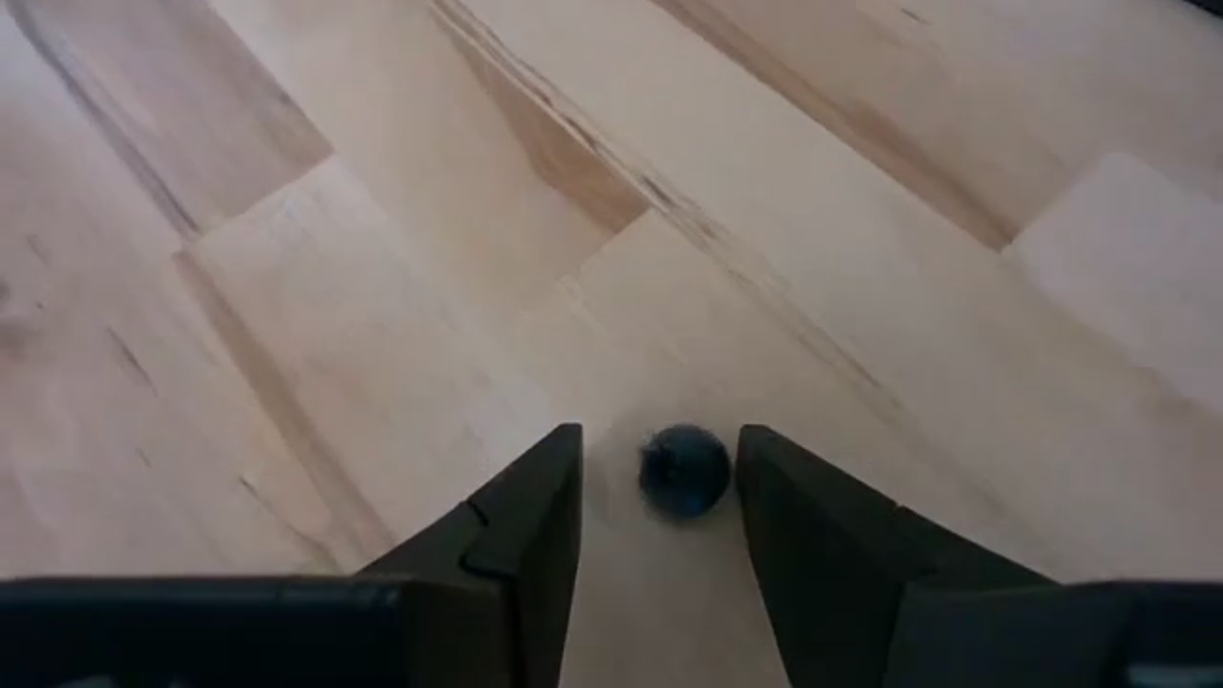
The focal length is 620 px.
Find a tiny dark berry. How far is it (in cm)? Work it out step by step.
Location: (683, 469)
Edges: (685, 425), (685, 520)
Size in pixels = 520 - 425 = 95 px
Real size: about 1.6 cm
Depth = focal length * real size / size in pixels = 620 * 1.6 / 95 = 10.4 cm
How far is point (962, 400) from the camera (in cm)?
11.1
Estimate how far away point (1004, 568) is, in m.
0.06
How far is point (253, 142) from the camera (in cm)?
14.3
